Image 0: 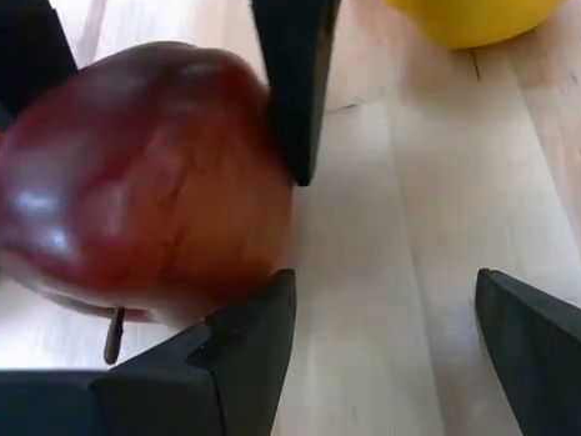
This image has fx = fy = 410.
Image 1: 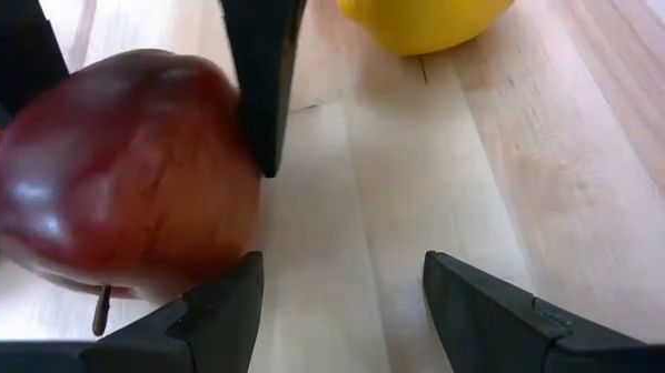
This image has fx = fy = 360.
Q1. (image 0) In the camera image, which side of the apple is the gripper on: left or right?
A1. Right.

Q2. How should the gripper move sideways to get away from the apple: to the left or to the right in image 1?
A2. Right.

